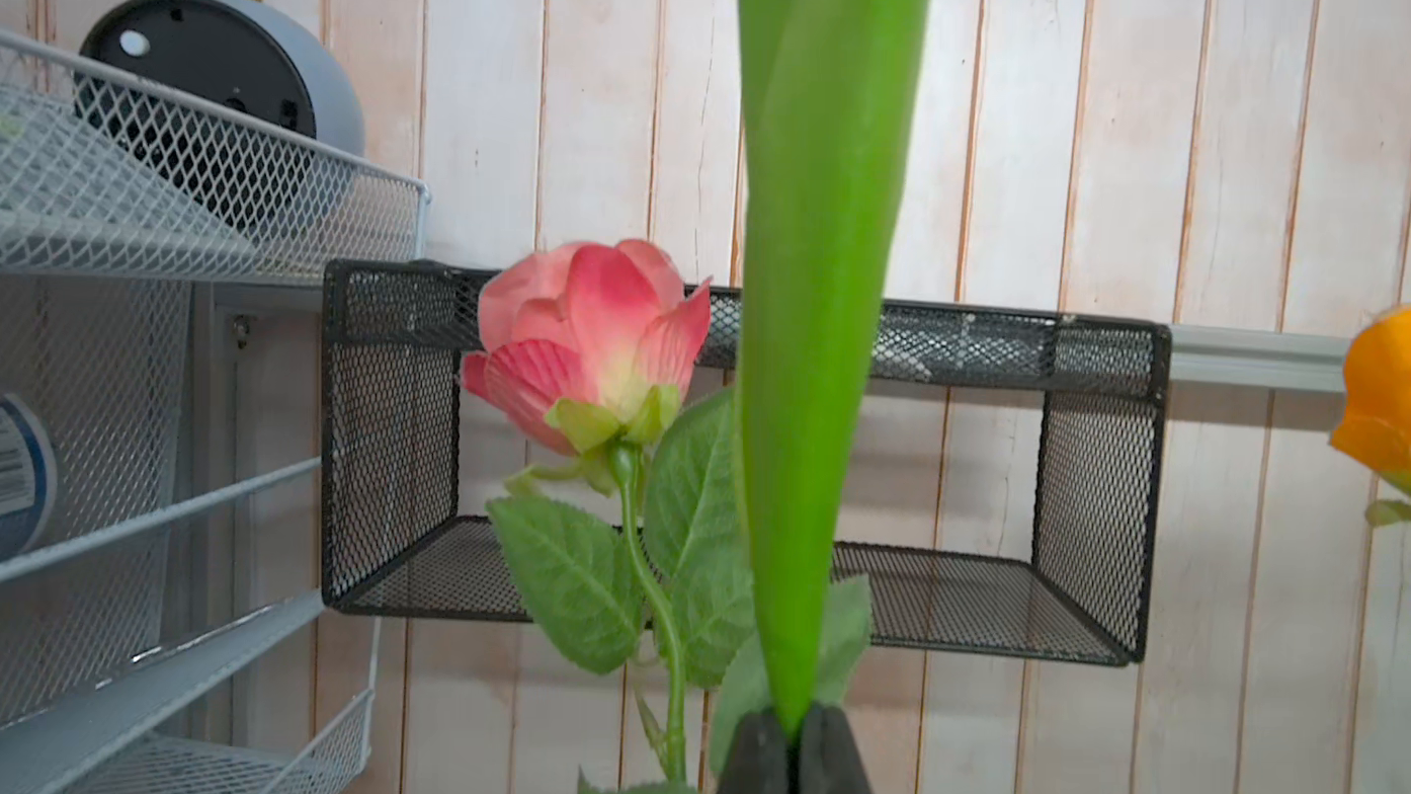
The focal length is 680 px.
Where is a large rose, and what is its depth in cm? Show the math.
Pixel: (588, 318)
Edges: (478, 305), (691, 377)
Span in the image = √((691 - 478)² + (377 - 305)²) = 225 px
True span ≈ 6.4 cm
Depth = focal length × true span / span in the image = 680 × 6.4 / 225 = 19.3 cm
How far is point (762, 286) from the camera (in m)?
0.076
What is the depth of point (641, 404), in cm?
19.3
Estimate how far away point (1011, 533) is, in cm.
42.9
